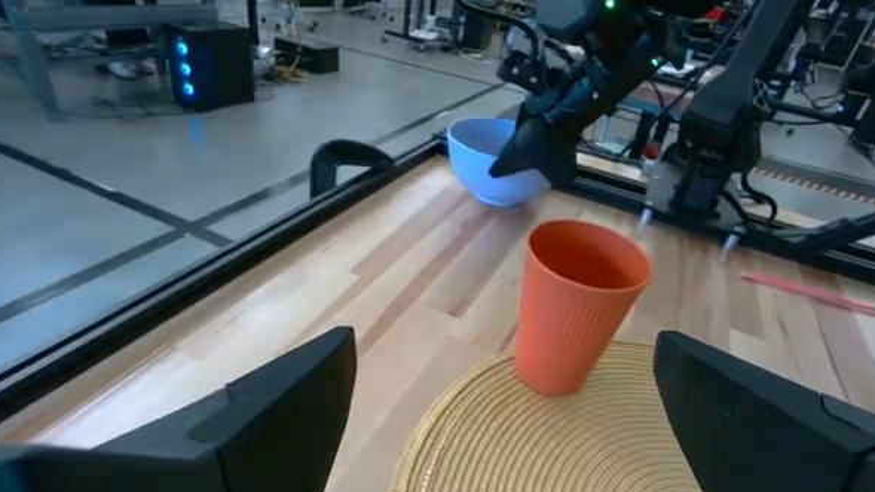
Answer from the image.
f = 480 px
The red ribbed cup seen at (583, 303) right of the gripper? Yes.
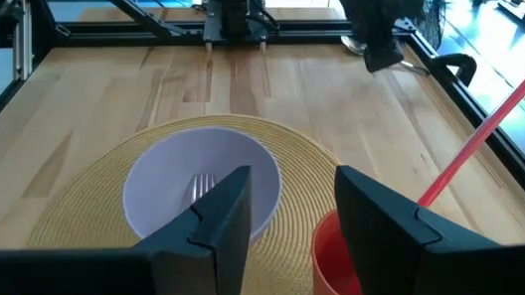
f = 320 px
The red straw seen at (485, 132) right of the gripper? Yes.
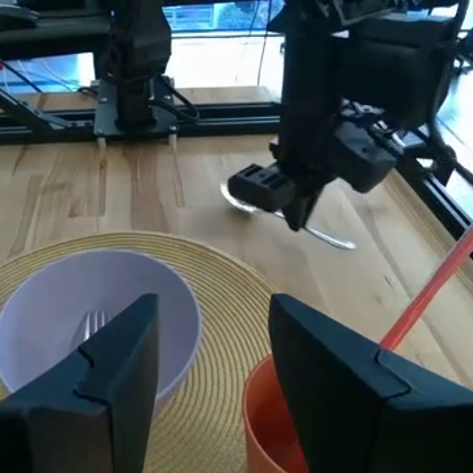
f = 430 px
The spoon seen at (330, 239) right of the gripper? Yes.
